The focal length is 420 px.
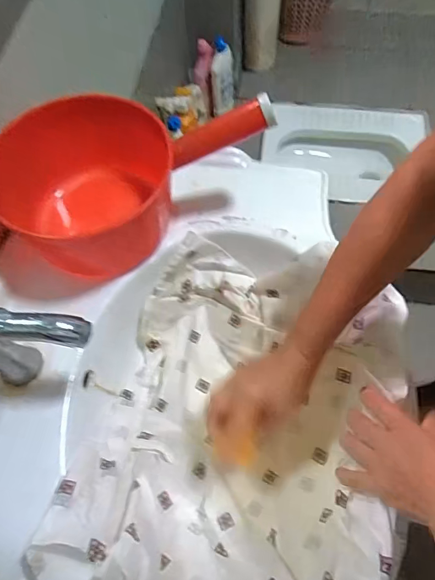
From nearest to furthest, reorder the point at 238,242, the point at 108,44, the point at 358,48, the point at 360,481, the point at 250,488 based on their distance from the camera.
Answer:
the point at 360,481 → the point at 250,488 → the point at 238,242 → the point at 108,44 → the point at 358,48

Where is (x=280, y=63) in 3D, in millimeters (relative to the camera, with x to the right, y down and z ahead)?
(229, -815, 1543)

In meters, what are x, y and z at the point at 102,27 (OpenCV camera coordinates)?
(-0.347, -0.788, 1.308)

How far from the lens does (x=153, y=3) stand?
1230mm

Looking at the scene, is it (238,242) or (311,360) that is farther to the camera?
(238,242)

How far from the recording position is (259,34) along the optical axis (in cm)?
139.7

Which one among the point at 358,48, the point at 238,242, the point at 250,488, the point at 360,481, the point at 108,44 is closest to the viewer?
the point at 360,481

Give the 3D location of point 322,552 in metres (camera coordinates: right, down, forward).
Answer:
(0.096, 0.241, 0.375)

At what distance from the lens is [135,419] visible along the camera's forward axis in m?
0.511

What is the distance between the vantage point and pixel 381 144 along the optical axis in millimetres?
1349

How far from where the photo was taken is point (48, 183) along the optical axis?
50.7 centimetres

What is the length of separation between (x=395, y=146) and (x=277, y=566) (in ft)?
4.321

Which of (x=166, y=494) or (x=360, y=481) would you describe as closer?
(x=360, y=481)

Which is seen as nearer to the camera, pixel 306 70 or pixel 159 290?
pixel 159 290

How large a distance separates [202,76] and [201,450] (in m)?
1.088

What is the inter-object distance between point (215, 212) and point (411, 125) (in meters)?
1.063

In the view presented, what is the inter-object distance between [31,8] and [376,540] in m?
1.510

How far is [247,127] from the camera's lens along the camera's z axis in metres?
0.431

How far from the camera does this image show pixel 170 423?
20.81 inches

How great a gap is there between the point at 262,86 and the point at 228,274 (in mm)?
1272

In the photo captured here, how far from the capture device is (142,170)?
53.3 centimetres

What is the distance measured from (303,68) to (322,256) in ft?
4.458

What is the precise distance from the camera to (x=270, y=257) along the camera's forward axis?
20.90 inches
